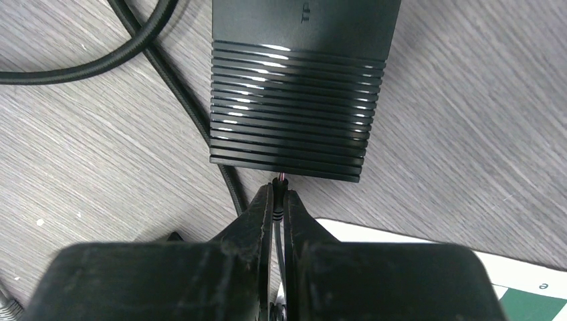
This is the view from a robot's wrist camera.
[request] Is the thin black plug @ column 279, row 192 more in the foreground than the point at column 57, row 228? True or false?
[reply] True
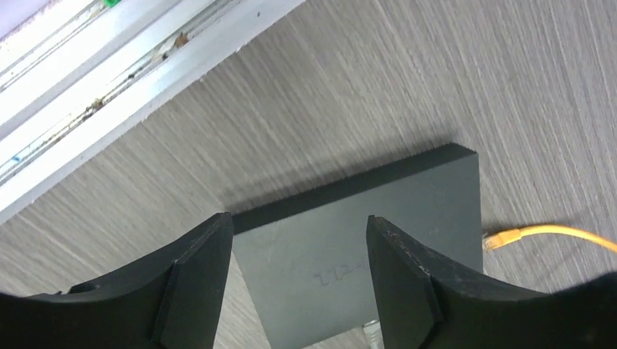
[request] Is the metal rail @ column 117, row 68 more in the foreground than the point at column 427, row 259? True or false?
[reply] False
